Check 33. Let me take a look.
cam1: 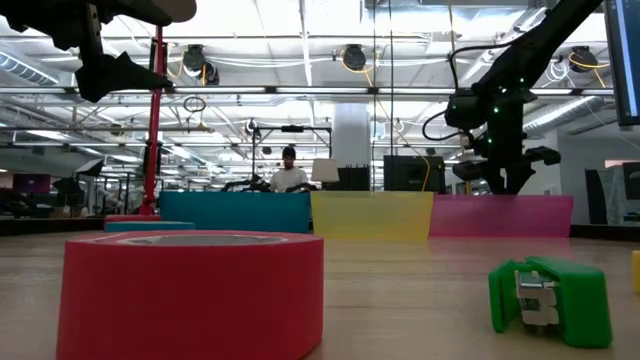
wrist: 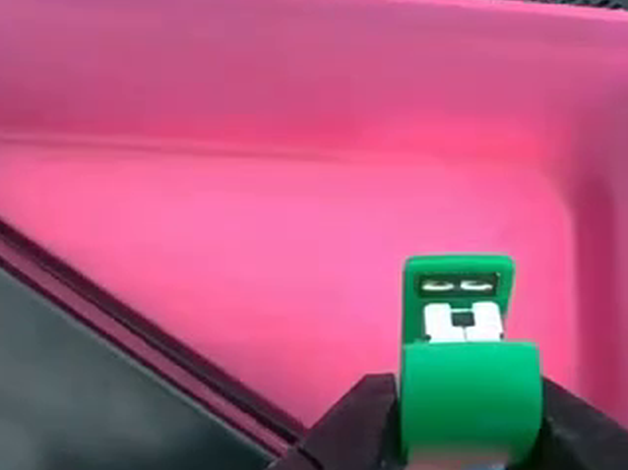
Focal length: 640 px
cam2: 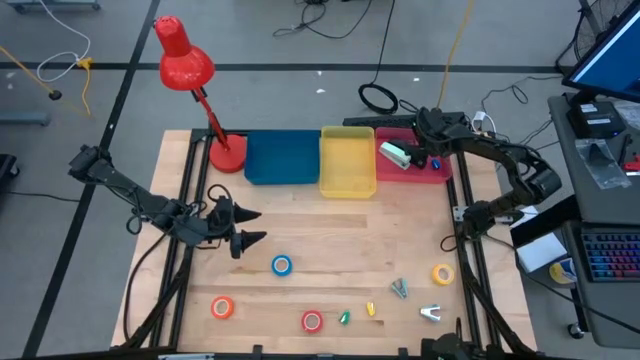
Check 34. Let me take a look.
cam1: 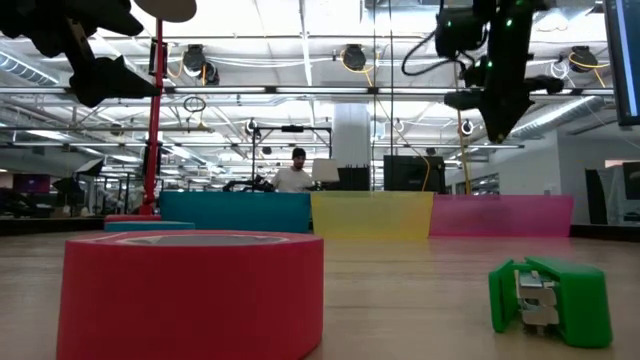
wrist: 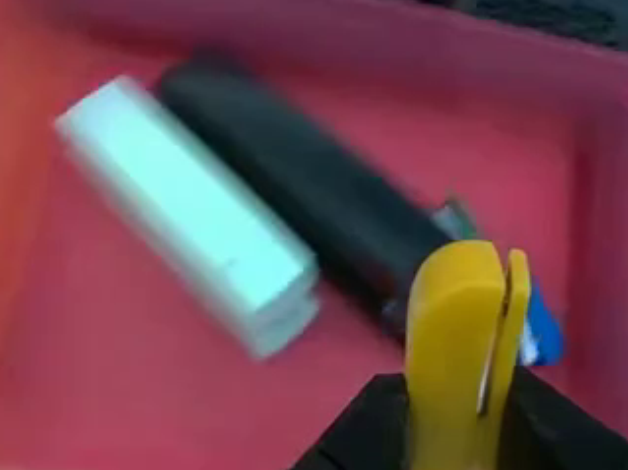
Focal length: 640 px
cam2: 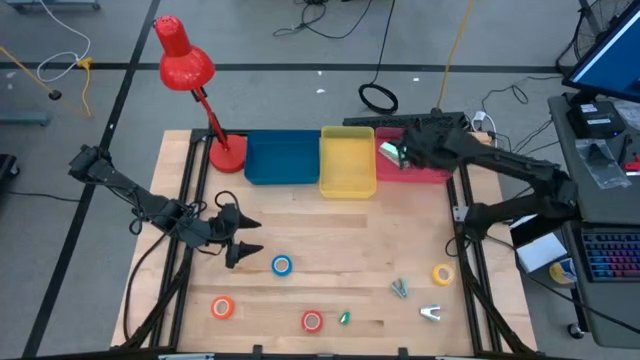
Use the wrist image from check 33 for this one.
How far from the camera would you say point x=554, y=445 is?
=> 7.3 centimeters
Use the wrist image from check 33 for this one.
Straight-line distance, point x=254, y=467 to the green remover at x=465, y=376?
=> 5.3 centimeters
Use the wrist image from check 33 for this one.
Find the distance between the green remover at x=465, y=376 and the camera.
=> 8.1 centimeters
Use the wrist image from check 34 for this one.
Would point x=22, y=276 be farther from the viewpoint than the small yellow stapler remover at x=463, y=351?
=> yes
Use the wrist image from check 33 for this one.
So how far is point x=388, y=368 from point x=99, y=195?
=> 9.0 centimeters
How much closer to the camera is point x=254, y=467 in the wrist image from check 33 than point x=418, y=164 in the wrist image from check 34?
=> 19.8 centimeters
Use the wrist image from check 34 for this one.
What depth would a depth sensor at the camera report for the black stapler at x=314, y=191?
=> 25.1 centimeters
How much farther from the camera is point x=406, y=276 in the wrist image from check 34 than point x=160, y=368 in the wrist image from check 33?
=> 12.1 centimeters
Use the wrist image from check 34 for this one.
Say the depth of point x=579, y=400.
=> 27.2 centimeters
